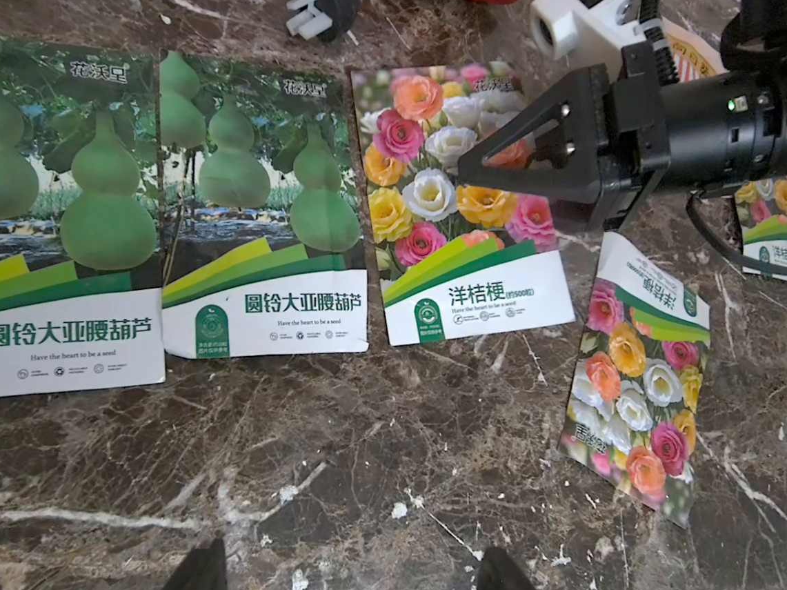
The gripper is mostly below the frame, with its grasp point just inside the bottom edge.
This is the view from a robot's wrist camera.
**Does the end effector need a leftward or rightward shift to align with the tilted flower packet @ x=635, y=386? Tell me briefly.**
It's right for the tilted flower packet @ x=635, y=386.

**How far must the jaws travel forward to reach the level of the tilted flower packet @ x=635, y=386? Tell me briefly.**
211mm or so.

